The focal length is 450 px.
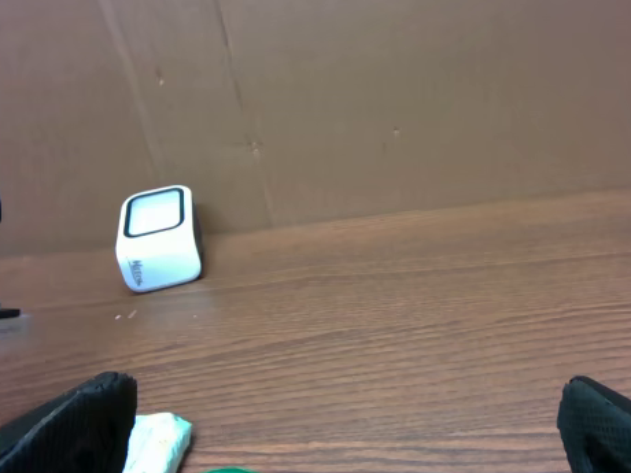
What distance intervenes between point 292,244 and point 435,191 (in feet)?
0.690

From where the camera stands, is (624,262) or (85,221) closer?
(624,262)

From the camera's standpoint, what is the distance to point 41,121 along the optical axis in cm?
64.0

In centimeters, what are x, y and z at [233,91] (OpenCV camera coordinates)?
(-10.4, -18.9, 58.4)

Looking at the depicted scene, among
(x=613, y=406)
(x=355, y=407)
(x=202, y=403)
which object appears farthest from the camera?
(x=202, y=403)

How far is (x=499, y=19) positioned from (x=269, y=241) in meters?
0.400

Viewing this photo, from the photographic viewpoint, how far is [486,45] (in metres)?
0.519

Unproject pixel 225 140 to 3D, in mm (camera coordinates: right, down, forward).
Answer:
(-121, -131, 616)

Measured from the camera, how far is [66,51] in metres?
0.590

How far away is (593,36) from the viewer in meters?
0.497

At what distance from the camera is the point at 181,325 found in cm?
47.1

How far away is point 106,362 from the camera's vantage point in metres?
0.437

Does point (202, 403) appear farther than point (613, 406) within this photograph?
Yes

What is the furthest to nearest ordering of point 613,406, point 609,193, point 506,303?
point 609,193, point 506,303, point 613,406

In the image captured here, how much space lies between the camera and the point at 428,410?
310 mm

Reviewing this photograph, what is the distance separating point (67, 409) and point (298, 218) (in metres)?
0.580

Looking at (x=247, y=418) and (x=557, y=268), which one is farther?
(x=557, y=268)

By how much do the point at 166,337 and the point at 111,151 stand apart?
0.322 metres

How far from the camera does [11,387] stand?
430mm

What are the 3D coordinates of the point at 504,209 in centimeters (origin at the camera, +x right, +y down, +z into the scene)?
(25.3, -3.7, 57.7)

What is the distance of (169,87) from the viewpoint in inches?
23.33

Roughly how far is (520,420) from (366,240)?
1.020 ft

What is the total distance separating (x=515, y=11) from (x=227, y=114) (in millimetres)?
377
